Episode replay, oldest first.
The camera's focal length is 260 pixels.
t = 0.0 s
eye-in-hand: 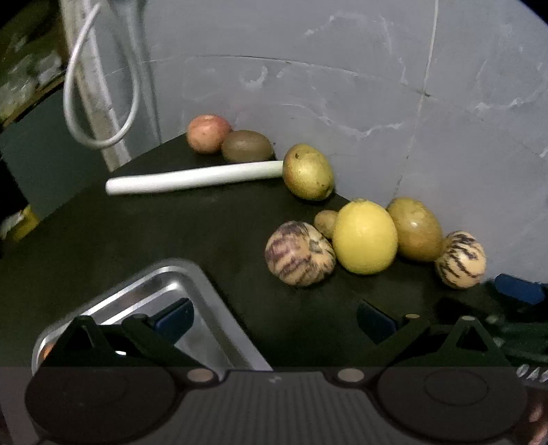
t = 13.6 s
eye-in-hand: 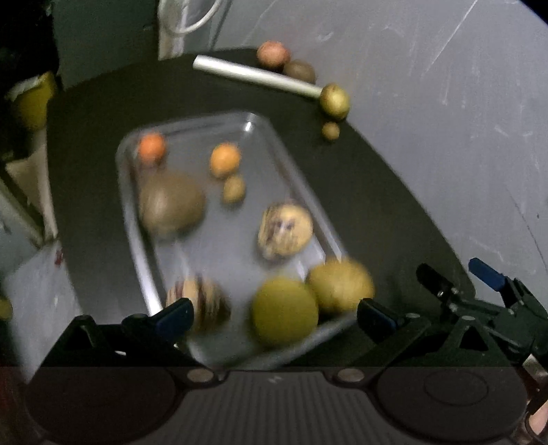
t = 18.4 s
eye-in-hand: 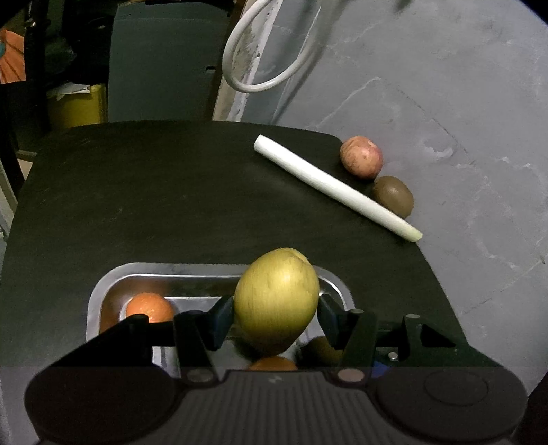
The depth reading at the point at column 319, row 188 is 30.6 centimetres.
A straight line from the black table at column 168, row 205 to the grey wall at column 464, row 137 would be 35.2 centimetres long.
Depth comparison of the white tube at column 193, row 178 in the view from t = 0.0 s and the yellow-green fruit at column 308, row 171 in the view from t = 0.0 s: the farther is the white tube.
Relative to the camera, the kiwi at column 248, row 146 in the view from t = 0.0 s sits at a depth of 29.9 centimetres.
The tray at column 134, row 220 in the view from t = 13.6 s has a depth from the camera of 22.5 centimetres.
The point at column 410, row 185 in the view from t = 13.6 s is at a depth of 39.4 centimetres.
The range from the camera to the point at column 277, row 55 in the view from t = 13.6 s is 43.4 centimetres.
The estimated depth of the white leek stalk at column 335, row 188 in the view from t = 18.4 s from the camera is 30.1 centimetres.
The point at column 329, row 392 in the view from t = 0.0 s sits 4.7 centimetres from the camera.
